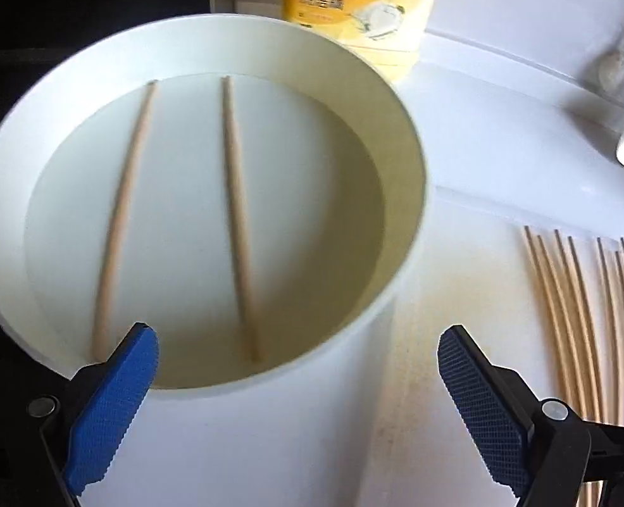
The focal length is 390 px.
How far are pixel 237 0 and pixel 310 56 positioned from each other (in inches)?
6.76

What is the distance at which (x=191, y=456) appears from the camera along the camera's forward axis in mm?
197

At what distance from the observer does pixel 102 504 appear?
0.566ft

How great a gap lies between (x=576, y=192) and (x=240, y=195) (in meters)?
0.331

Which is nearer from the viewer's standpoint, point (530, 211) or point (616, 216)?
point (530, 211)

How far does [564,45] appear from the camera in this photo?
34.1 centimetres

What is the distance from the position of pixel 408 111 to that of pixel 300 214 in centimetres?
9.7

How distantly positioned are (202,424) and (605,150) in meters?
0.519

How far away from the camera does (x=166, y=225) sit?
0.782 feet

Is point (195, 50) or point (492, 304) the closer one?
point (492, 304)

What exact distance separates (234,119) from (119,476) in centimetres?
26.5

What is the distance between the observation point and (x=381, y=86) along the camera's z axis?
0.816 feet

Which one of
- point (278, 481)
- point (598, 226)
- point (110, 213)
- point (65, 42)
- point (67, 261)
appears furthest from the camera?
point (65, 42)

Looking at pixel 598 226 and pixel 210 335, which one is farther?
pixel 598 226

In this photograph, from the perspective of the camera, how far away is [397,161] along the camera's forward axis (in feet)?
0.815

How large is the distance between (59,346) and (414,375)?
20.8 cm

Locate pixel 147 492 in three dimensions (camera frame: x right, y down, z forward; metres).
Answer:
(-0.094, 0.143, 0.182)

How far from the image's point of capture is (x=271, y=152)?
0.901ft

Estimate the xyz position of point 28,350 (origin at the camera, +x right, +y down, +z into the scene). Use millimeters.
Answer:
(-125, 46, 135)

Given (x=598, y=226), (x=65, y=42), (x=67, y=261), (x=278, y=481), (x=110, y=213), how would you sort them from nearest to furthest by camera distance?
(x=278, y=481), (x=67, y=261), (x=110, y=213), (x=598, y=226), (x=65, y=42)

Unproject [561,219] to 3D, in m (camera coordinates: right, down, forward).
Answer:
(0.232, -0.027, 0.308)

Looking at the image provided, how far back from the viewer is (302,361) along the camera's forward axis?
0.154 meters

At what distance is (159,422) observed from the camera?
0.203 m
